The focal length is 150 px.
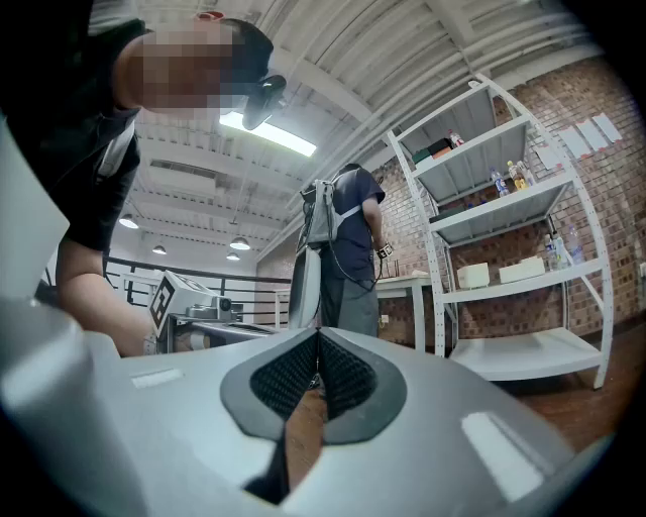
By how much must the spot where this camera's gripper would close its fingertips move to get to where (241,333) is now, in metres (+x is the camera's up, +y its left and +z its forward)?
(-0.015, 0.062, 0.007)

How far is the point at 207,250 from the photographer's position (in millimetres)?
4550

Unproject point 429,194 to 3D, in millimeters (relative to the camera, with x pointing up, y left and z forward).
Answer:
(524, -929, 1113)

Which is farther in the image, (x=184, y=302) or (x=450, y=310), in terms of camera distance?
(x=450, y=310)

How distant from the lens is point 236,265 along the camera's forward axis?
5162 mm

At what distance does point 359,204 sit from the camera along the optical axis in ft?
2.427

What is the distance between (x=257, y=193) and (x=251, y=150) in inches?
42.06

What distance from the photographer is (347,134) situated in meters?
1.889

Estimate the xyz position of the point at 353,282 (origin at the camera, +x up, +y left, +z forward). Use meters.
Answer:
(-0.124, -0.142, 0.672)

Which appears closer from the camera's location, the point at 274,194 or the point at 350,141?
the point at 350,141

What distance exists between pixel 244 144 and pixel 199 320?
2772 millimetres

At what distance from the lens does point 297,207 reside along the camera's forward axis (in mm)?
3402

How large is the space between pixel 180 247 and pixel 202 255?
81.3cm

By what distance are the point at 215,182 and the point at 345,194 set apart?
9.604ft

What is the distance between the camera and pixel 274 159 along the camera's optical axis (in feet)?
7.547

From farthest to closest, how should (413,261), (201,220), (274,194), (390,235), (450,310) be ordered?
(201,220) → (274,194) → (390,235) → (413,261) → (450,310)

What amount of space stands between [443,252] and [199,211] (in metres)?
4.632

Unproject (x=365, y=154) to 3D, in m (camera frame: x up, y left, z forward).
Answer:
(1.539, -0.673, 2.062)

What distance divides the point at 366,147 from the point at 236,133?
6.244 feet

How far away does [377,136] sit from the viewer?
162.1 centimetres

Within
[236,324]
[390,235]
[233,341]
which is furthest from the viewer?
[390,235]

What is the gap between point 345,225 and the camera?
726mm

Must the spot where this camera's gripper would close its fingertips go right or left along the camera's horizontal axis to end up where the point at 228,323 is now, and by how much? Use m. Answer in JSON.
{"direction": "left", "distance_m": 0.102}

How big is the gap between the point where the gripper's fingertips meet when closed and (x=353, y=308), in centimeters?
59.6

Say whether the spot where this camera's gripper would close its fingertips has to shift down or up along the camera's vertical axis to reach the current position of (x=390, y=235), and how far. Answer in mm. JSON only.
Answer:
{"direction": "up", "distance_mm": 273}

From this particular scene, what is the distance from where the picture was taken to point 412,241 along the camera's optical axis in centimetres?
145.1

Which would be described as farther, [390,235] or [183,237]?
[183,237]
